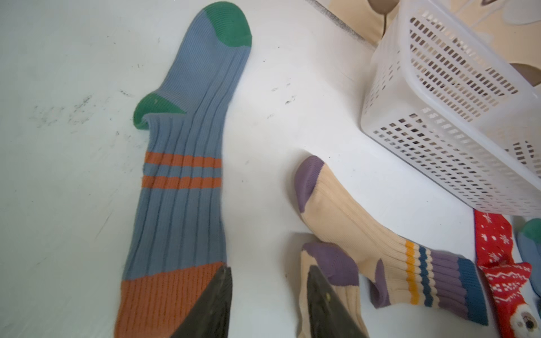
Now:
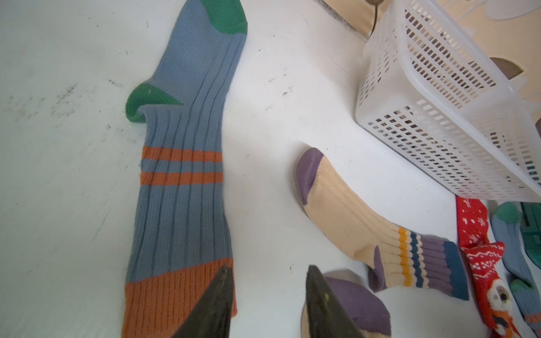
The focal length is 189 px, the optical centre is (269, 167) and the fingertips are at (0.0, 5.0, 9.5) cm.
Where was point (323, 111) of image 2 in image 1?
[327, 119]
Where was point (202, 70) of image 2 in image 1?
[206, 81]
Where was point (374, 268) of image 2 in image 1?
[375, 282]
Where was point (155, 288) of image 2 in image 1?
[149, 286]
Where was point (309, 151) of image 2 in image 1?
[309, 158]
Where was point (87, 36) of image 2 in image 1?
[104, 51]
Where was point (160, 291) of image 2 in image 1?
[154, 290]
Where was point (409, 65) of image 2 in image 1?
[411, 73]
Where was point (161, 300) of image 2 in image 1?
[154, 299]
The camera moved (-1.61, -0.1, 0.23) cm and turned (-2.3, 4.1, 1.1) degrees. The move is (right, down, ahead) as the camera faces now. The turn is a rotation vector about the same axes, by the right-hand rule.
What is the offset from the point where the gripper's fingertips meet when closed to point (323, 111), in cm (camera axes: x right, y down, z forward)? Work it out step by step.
In image 1: (327, 119)
Lens distortion: small
With the camera's turn undone = (327, 119) rotated by (2.3, -4.1, -1.1) degrees = (312, 111)
Parallax in x = 312 - 323 = -11 px
Pixels from centre = 312 - 269 = 43 px
Depth = (focal length * move right - pixels from centre * move ahead) / parallax = (189 * (-1.61) - 43 * 0.23) / (-11) = (-304.29 - 9.89) / (-11) = -314.18 / (-11) = 28.6 cm
Right of the camera: about 8.2 cm
Down from the camera: about -8.0 cm
Offset = (right, down, depth) - fingertips = (8.2, -8.0, 28.6) - (0.0, 5.0, 9.5) = (8.2, -13.0, 19.1) cm
Would the fingertips close on that exact spot? no
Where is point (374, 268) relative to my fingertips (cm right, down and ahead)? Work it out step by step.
In image 1: (375, 282)
Lens distortion: small
With the camera's turn undone = (375, 282) rotated by (2.3, -4.1, -1.1) degrees = (358, 266)
Parallax in x = 358 - 374 = -16 px
Pixels from centre = 358 - 269 = 89 px
Depth = (focal length * move right - pixels from centre * move ahead) / parallax = (189 * (-1.61) - 89 * 0.23) / (-16) = (-304.29 - 20.47) / (-16) = -324.76 / (-16) = 20.3 cm
Right of the camera: about 11.3 cm
Down from the camera: about 10.2 cm
Offset = (right, down, depth) - fingertips = (11.3, 10.2, 20.3) - (0.0, 5.0, 9.5) = (11.3, 5.2, 10.8) cm
Would the fingertips close on that exact spot? no
